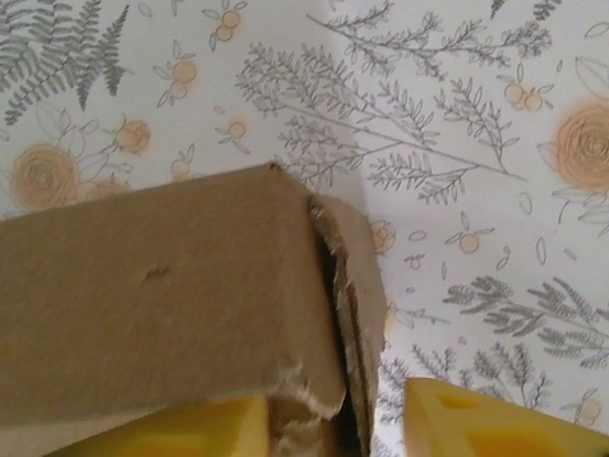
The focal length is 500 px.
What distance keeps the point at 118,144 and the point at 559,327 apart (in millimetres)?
247

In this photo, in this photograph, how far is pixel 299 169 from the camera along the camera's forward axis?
25.8cm

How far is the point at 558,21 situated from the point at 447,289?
0.143 meters

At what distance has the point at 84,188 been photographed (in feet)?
0.911

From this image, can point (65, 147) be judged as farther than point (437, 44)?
Yes

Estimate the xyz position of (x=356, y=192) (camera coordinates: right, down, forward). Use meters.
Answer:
(0.027, -0.019, 0.253)

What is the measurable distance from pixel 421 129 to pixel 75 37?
195mm

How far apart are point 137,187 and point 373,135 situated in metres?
0.129

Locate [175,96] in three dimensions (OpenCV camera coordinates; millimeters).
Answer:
(-69, -71, 268)

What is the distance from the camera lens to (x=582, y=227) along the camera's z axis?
236 millimetres

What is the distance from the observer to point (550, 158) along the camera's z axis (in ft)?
0.778

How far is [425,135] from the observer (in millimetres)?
247

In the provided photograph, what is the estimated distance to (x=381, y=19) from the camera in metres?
0.249

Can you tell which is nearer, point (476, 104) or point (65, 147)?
point (476, 104)

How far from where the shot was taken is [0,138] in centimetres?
28.5

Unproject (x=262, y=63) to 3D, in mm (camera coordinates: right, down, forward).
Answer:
(-22, -86, 260)

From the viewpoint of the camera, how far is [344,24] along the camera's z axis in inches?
9.93

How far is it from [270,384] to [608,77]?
23.7cm

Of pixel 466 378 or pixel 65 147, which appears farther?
pixel 65 147

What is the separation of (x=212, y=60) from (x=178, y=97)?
2.7 centimetres

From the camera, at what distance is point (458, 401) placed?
0.081 m
